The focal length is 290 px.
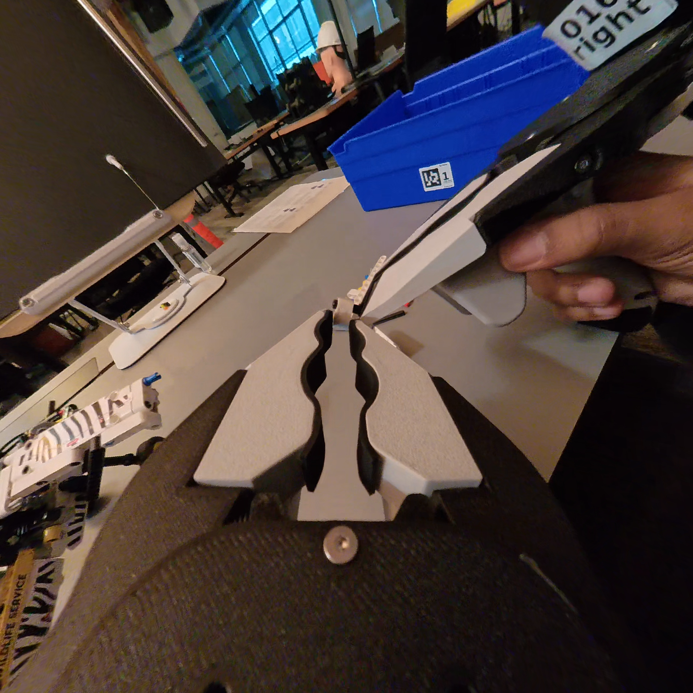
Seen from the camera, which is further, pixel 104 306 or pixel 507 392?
pixel 104 306

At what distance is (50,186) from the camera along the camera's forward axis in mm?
369

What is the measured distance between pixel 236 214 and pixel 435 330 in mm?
4756

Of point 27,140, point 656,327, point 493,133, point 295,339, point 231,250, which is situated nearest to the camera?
point 295,339

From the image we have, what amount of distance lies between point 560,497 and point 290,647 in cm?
15.4

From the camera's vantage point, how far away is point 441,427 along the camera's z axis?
0.252 feet

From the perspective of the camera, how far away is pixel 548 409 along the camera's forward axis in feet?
0.542

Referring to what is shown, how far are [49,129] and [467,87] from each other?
565 millimetres

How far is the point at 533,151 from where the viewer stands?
0.133 metres

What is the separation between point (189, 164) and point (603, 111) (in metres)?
0.508

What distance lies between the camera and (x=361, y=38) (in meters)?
3.878

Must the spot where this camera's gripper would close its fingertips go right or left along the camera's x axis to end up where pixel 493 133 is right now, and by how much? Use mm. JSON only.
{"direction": "right", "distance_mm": 147}

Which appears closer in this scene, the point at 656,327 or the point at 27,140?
the point at 656,327

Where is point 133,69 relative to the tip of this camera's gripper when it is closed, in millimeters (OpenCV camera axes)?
(-297, -370, 252)

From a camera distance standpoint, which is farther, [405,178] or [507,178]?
[405,178]

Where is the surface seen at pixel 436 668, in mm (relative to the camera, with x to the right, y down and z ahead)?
(12, 42, 38)

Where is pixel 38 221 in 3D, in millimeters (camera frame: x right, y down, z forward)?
(-387, -157, 365)

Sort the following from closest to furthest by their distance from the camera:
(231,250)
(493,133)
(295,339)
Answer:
(295,339), (493,133), (231,250)

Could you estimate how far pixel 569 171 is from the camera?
0.101 m

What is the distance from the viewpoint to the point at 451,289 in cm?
13.6

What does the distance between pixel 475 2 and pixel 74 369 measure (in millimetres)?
3913

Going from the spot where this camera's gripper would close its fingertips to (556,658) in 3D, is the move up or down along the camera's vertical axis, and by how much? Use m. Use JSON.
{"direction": "down", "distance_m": 0.056}

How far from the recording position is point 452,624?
0.137ft

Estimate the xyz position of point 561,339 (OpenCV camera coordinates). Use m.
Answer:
(0.140, -0.004, 0.190)

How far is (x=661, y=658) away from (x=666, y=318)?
5.86 inches

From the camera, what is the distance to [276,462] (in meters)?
0.067

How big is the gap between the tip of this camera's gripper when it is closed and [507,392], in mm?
113
